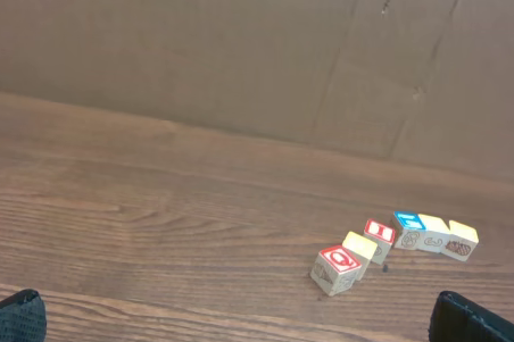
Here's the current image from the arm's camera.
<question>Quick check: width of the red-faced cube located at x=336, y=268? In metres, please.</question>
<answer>0.040</answer>
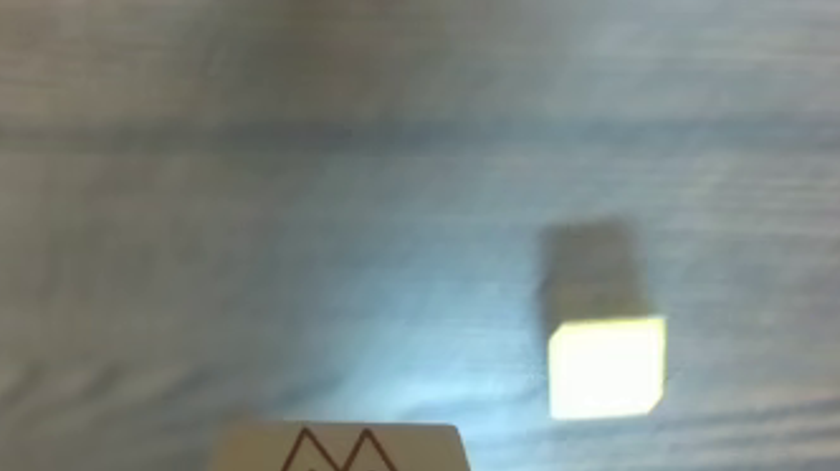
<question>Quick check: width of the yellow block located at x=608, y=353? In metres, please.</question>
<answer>0.032</answer>
